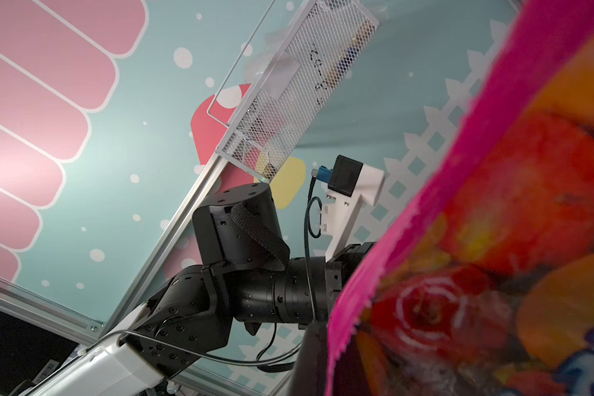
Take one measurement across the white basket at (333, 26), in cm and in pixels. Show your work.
Actual size ≈ 24.5 cm
Opposite edges: (229, 161), (359, 2)
Apparent size = √((359 - 229)² + (161 - 2)²) = 205 px
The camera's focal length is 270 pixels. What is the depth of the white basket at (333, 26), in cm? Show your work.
Distance = focal length · actual size / apparent size = 270 · 24.5 / 205 = 32.3 cm
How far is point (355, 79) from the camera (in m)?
0.505
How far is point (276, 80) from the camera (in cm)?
33.7
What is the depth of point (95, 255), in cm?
55.2
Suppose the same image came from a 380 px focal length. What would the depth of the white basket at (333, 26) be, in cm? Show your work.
Distance = focal length · actual size / apparent size = 380 · 24.5 / 205 = 45.4 cm
